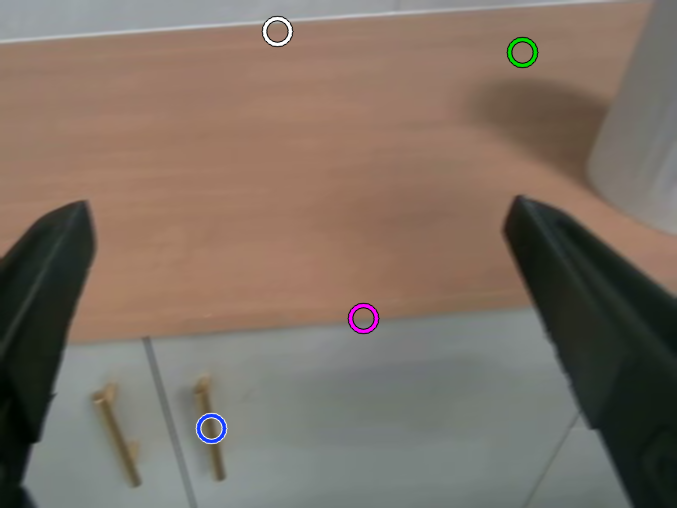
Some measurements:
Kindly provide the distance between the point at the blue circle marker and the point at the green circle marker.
63.7 centimeters
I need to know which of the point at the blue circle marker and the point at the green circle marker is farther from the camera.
The point at the green circle marker
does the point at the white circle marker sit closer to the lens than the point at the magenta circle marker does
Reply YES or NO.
NO
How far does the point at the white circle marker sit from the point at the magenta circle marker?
57.1 centimeters
